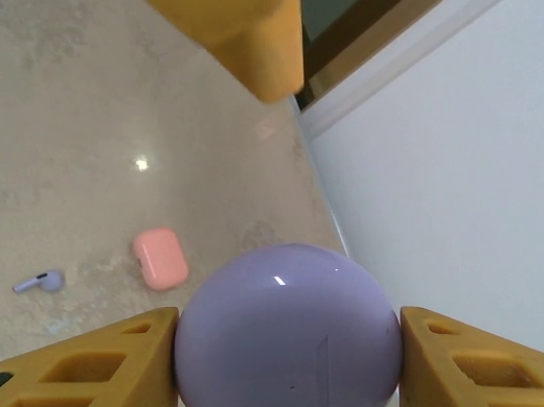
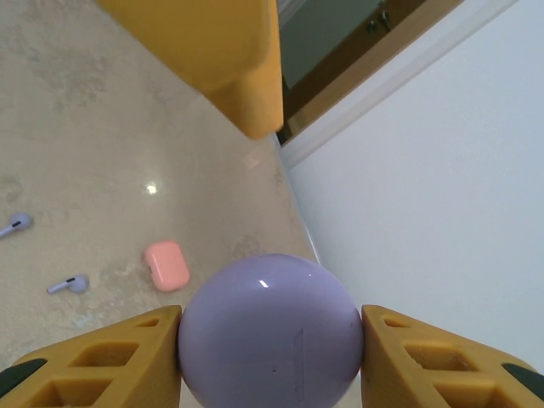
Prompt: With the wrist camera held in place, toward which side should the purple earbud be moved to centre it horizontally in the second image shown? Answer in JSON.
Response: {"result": "right"}

